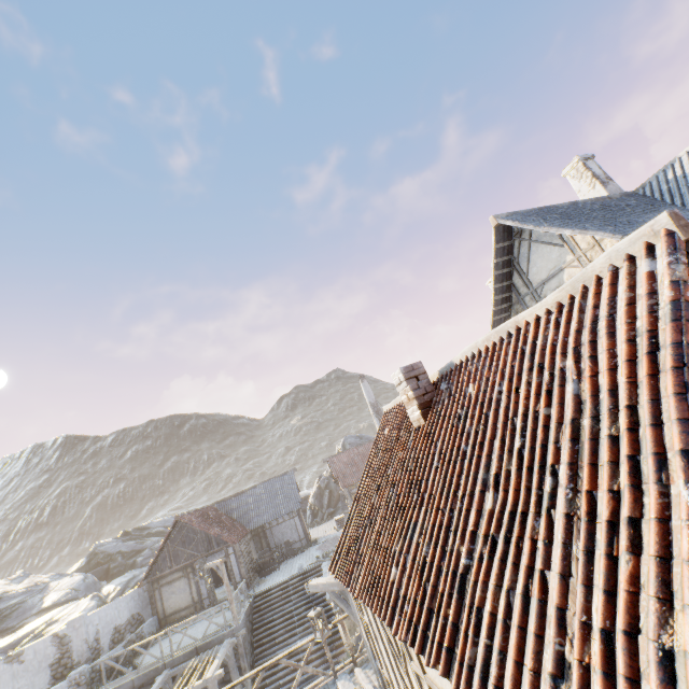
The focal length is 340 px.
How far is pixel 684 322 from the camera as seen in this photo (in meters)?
2.70

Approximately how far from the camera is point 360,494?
8555 millimetres

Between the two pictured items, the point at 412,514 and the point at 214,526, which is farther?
the point at 214,526

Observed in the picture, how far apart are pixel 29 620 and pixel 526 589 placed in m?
37.4

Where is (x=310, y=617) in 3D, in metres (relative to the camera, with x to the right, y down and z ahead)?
(-0.77, 6.23, 7.86)

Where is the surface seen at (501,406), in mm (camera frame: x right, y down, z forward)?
(2073, 819, 4559)

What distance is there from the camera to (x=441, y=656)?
3471mm

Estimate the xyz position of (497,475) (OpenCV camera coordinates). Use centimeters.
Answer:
(176, 150, 395)

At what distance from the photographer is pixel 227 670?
16062mm

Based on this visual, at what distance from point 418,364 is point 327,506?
115 ft

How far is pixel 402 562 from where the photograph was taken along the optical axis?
5004mm

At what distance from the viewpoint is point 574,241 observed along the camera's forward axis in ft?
31.1

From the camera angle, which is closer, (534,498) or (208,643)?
(534,498)

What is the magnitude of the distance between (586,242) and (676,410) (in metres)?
8.65

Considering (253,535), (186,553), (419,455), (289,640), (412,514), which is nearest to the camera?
(412,514)

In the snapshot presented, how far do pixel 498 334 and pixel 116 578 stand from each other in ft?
133

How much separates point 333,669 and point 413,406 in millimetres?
8149

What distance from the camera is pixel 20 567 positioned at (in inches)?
3061

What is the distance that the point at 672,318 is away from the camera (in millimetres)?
2750

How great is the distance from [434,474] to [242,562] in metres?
22.8

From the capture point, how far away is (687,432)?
90.0 inches

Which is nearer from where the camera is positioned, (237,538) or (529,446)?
(529,446)

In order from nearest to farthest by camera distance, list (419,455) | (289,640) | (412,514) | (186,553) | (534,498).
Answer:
1. (534,498)
2. (412,514)
3. (419,455)
4. (289,640)
5. (186,553)
